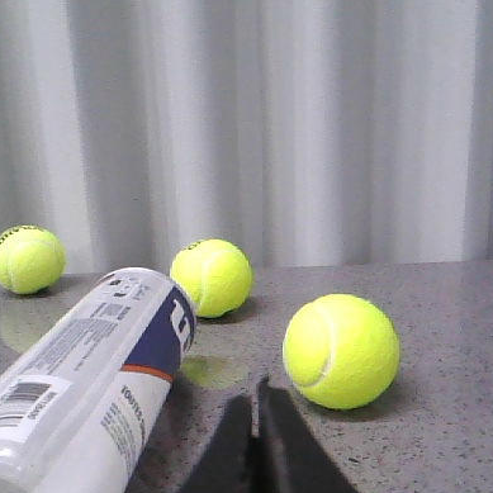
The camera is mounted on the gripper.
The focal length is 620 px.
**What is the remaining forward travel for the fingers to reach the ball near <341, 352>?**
20.0 centimeters ahead.

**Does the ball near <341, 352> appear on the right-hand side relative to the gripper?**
yep

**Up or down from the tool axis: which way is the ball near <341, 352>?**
Go down.

